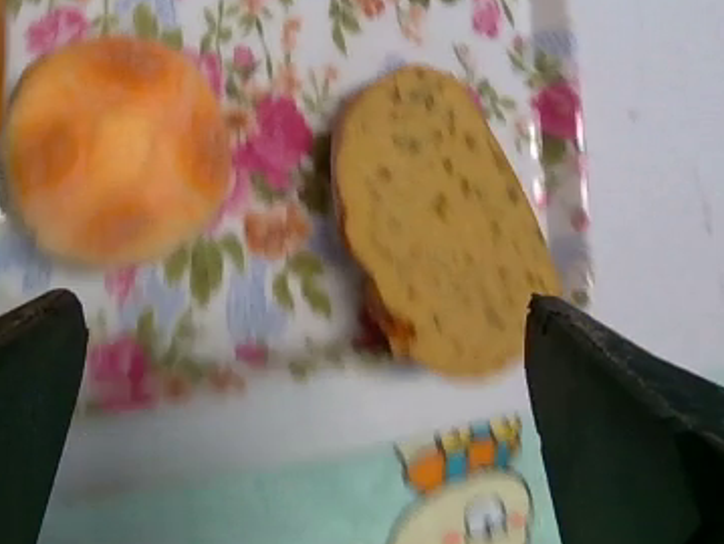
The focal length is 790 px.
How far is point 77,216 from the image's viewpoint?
0.210 metres

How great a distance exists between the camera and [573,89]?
32.9 cm

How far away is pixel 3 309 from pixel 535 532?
0.756ft

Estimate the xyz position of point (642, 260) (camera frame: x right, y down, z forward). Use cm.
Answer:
(13.0, -0.6, 37.5)

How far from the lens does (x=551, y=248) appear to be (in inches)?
13.36

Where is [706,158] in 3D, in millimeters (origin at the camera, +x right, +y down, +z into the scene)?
(173, -58, 400)

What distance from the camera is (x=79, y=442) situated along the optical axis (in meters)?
0.243

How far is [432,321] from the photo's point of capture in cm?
26.7

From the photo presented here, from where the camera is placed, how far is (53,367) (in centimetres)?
13.1

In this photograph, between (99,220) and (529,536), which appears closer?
(99,220)

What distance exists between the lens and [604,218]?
0.362 m

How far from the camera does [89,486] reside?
0.245m

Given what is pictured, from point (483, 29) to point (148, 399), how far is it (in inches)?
7.71

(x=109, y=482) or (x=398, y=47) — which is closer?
(x=109, y=482)

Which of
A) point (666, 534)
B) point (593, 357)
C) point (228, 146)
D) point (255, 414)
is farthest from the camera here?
point (255, 414)

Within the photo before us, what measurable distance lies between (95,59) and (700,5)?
318mm

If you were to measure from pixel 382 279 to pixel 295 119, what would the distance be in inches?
2.60

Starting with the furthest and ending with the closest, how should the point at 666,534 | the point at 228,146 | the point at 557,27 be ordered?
1. the point at 557,27
2. the point at 228,146
3. the point at 666,534

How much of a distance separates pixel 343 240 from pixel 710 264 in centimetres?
22.7

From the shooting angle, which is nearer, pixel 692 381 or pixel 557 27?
pixel 692 381

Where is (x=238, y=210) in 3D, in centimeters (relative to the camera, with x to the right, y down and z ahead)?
(-4.2, -2.1, 26.7)

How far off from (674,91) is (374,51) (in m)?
0.175

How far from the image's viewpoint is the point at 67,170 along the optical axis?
206mm
